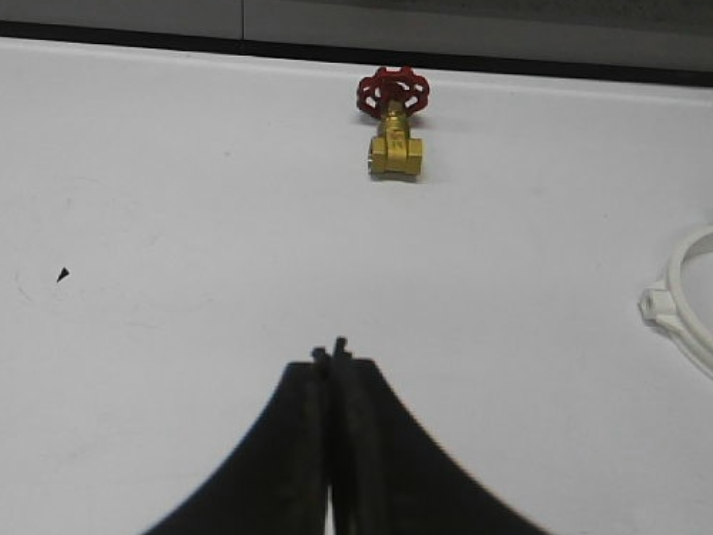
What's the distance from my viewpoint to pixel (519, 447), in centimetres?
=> The depth of pixel (519, 447) is 35.9 centimetres.
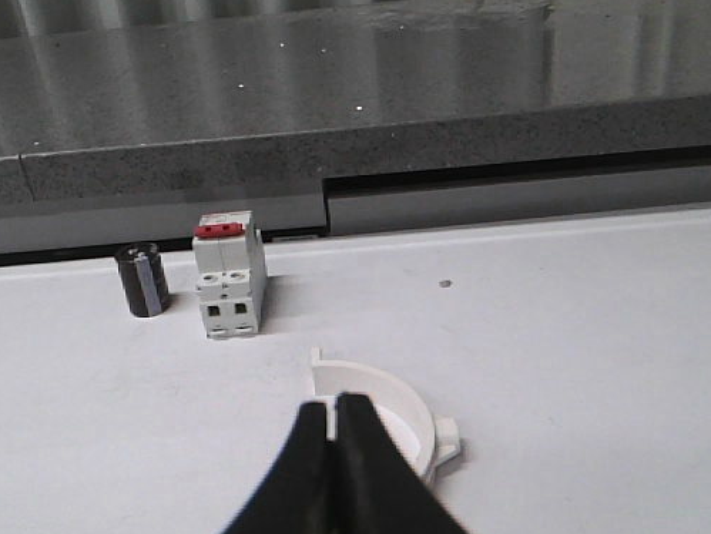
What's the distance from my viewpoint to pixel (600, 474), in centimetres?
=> The depth of pixel (600, 474) is 33.7 centimetres.
